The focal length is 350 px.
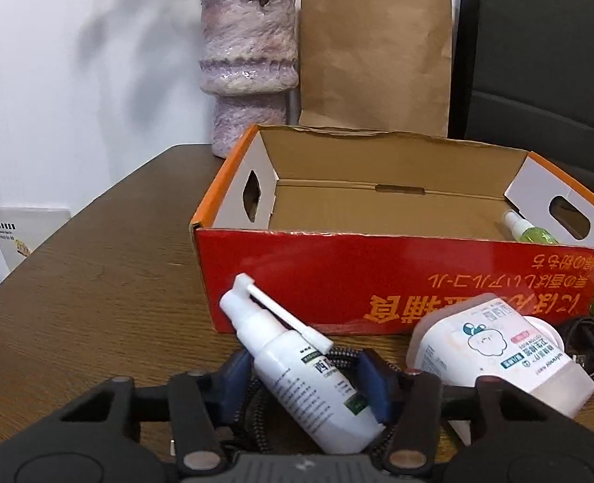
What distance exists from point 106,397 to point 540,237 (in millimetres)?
315

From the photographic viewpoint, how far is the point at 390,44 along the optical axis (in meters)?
0.393

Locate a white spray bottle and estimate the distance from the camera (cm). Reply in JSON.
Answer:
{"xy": [303, 375], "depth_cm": 13.3}

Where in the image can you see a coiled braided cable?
[257, 409]

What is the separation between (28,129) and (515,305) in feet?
3.069

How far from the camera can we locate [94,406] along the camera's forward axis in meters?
0.076

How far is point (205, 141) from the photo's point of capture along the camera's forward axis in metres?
0.576

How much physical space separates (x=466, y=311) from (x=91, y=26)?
2.387 feet

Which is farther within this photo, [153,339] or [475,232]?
[475,232]

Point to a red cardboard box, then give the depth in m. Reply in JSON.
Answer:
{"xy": [426, 281], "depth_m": 0.172}

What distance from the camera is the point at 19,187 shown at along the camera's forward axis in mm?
709

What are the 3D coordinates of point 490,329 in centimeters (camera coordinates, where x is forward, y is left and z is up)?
(14.4, -9.1, -4.0)

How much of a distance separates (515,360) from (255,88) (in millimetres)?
391

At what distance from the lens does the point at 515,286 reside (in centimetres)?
17.3

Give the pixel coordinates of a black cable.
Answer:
(583,347)

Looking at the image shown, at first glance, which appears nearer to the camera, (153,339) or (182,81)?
(153,339)

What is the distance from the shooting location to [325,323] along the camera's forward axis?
0.191m

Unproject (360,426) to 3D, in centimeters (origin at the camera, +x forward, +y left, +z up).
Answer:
(11.8, -2.4, -6.9)

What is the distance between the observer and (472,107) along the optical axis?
36.9cm

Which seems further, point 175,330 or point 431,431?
point 175,330

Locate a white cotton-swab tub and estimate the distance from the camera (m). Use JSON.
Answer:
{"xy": [502, 361], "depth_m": 0.126}

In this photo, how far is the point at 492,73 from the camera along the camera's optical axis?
0.342m

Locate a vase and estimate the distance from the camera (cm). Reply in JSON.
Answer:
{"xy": [247, 65], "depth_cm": 38.7}
